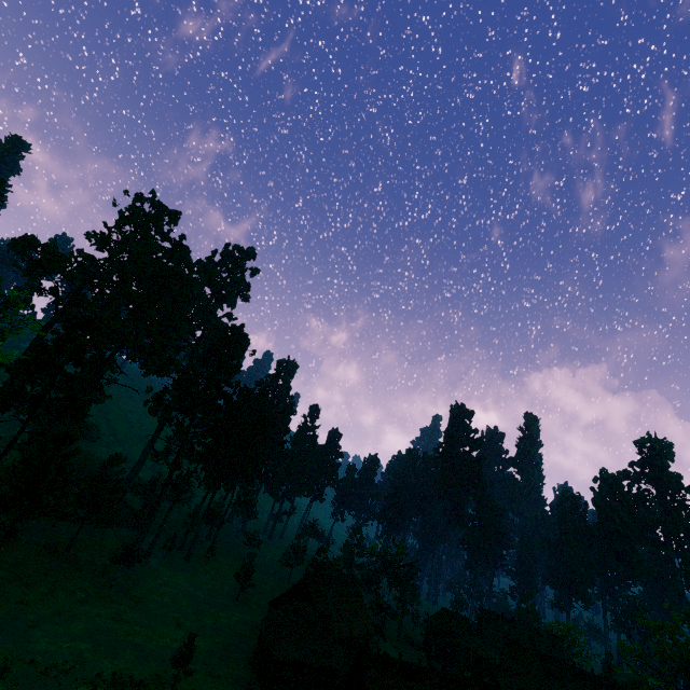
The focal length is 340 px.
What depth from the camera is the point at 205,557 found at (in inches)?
2261

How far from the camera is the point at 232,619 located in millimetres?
41188

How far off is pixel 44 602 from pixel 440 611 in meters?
56.0

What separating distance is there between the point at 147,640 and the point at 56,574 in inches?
509

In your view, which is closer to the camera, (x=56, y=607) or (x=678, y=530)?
(x=56, y=607)

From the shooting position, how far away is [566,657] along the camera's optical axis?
59594 mm

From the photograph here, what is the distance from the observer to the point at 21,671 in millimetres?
23516

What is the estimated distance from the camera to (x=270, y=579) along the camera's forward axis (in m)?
63.2

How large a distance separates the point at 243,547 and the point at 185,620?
114 ft

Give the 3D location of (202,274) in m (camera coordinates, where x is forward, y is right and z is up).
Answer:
(73.81, -30.56, 15.11)

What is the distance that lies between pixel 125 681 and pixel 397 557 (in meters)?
52.1

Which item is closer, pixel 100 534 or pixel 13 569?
pixel 13 569

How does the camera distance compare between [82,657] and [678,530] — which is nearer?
[82,657]

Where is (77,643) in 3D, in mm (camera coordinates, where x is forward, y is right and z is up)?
(28234, -21926, -24396)

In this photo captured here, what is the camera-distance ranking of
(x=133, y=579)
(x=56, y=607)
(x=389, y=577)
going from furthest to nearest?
(x=389, y=577), (x=133, y=579), (x=56, y=607)

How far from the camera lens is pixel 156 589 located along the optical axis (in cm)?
4322

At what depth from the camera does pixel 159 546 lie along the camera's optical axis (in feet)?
189

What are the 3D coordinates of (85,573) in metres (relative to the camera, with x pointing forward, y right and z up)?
(38.84, -29.19, -25.67)

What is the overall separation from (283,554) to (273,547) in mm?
6417

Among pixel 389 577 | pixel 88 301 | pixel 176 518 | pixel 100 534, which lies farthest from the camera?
pixel 176 518

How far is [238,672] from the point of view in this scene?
32.4 metres

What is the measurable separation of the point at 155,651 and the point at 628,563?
322 feet

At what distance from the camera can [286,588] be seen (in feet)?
203
